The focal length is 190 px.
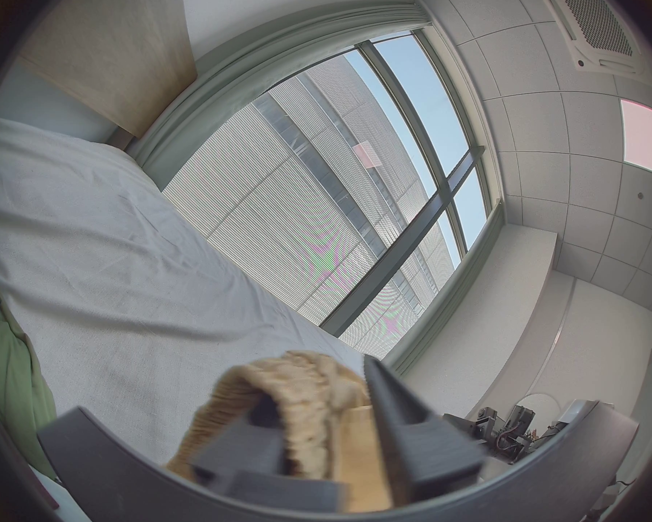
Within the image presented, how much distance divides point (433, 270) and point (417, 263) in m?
0.294

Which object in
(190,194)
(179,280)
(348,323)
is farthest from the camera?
(348,323)

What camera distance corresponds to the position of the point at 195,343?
27.2cm

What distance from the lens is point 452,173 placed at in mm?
1577

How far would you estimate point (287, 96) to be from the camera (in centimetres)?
86.7

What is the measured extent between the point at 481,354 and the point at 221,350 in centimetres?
211.8

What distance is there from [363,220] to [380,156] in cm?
49.4

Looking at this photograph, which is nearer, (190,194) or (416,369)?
(190,194)

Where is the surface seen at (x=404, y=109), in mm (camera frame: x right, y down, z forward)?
(603, -1197, 1151)

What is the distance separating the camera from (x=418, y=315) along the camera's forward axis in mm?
1711

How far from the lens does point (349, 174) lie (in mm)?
1167

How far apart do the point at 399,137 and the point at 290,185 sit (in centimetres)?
96.8

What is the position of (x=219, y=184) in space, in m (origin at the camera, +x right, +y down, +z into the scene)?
(-0.553, -0.392, 0.857)

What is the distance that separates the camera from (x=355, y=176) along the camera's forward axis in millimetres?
1188

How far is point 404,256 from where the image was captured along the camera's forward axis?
1382 millimetres

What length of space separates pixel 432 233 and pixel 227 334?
69.92 inches

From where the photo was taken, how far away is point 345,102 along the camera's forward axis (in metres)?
1.011

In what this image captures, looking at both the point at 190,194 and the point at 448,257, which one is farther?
the point at 448,257

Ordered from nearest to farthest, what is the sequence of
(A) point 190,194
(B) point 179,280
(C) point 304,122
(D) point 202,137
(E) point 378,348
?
1. (B) point 179,280
2. (D) point 202,137
3. (A) point 190,194
4. (C) point 304,122
5. (E) point 378,348

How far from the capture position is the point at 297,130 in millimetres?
954

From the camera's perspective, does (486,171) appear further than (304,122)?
Yes

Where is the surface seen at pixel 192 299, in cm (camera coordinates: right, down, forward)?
(-30.0, 8.7, 36.7)

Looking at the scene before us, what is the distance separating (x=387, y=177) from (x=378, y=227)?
0.389 meters
